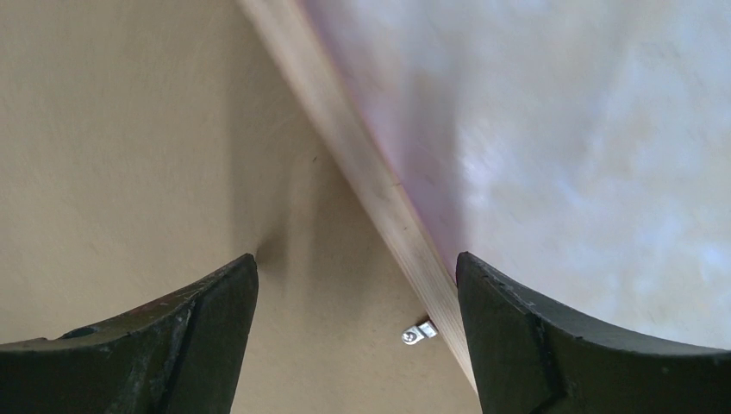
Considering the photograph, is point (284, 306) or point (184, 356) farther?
point (284, 306)

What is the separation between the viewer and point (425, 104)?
14.0 centimetres

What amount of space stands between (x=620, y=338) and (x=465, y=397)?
136 millimetres

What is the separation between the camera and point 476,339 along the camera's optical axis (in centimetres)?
12.2

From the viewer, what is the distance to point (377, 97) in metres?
0.140

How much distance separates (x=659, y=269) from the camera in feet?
0.526

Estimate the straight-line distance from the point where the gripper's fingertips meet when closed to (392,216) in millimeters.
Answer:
23

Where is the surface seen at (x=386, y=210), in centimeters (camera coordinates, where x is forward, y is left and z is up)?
(15.0, -0.8, 0.0)

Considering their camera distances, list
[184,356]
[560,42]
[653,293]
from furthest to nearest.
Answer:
[653,293] > [560,42] > [184,356]

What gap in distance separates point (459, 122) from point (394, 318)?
9.1cm

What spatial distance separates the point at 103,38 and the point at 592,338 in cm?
17.7

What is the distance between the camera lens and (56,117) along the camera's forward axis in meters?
0.146

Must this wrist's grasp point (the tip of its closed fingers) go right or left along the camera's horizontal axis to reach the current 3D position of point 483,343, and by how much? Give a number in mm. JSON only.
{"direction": "right", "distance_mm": 40}

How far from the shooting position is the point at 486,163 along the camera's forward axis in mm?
147

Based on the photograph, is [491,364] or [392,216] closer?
[491,364]

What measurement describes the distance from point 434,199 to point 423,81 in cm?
4.6

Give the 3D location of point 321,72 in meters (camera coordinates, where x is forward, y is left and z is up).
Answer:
(0.134, 0.016, 0.049)

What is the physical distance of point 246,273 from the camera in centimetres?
13.2

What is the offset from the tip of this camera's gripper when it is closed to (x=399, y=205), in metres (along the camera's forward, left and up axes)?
(0.000, -0.017, 0.022)

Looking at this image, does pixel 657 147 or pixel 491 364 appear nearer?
pixel 491 364

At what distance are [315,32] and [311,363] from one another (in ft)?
0.483

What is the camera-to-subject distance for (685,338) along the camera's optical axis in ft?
0.562

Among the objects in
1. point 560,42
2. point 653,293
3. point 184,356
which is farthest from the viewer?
point 653,293

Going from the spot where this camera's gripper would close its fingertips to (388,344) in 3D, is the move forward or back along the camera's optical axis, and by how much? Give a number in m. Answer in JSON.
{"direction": "forward", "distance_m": 0.028}

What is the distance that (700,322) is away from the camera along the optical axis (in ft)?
0.552

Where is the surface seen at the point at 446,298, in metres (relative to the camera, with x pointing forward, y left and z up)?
(0.162, -0.035, -0.039)

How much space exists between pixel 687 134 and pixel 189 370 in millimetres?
186
